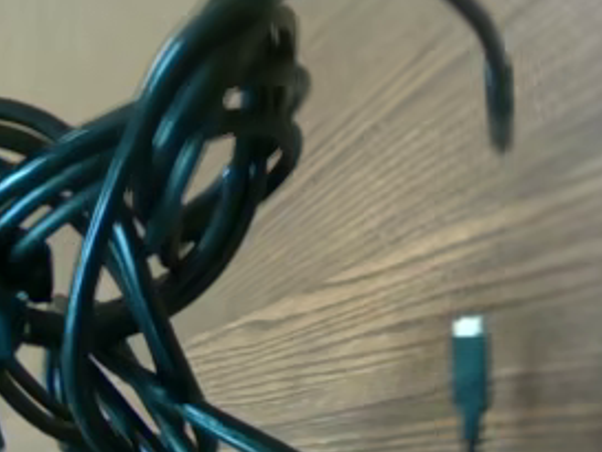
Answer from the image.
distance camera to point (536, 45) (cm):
32
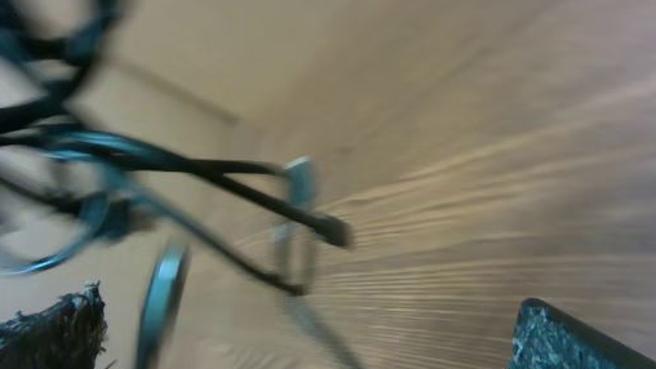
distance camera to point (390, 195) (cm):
38
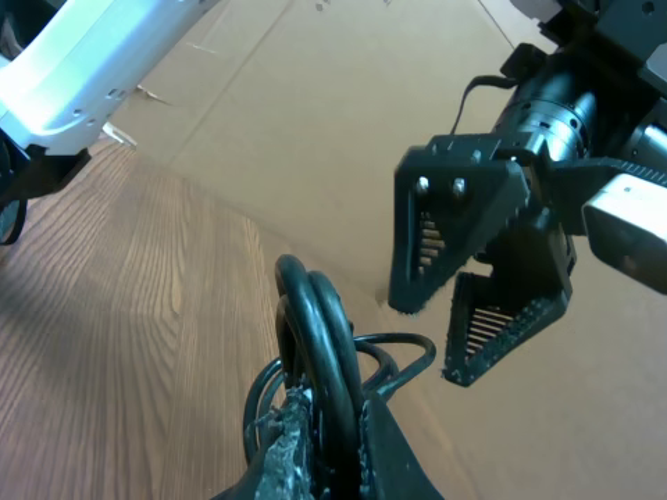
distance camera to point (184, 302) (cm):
59
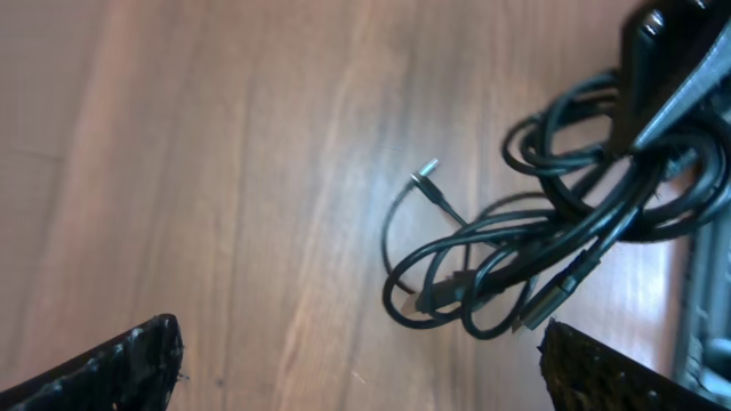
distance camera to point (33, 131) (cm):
47
